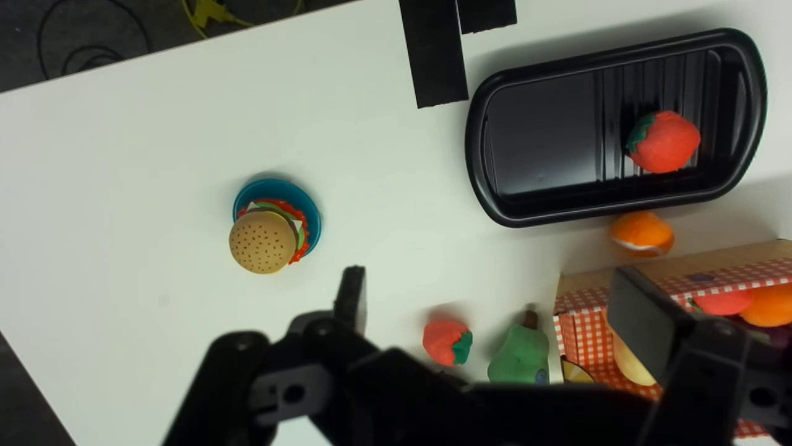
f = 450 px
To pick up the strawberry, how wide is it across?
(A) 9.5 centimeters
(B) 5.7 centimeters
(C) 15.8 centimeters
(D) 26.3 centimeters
B
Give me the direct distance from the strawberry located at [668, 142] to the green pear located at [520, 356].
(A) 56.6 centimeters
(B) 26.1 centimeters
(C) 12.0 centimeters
B
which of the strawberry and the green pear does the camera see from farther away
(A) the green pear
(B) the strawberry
A
